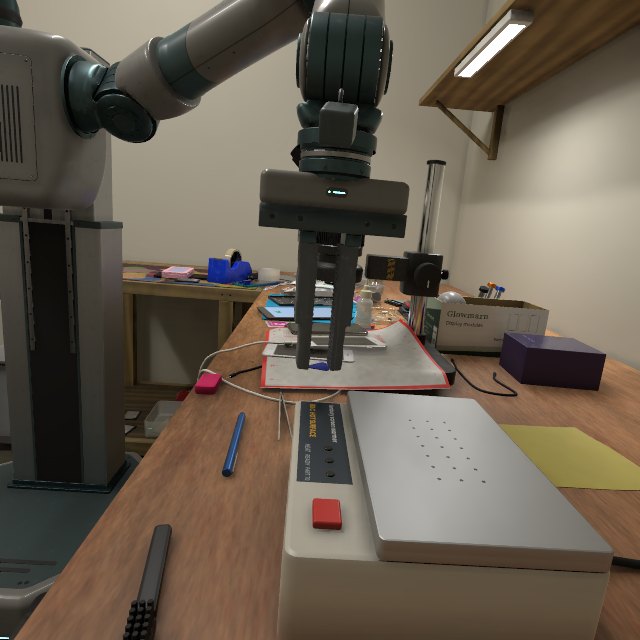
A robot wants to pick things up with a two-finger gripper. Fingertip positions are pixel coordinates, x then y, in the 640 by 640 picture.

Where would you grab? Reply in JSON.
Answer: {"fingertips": [[219, 441], [250, 443]]}

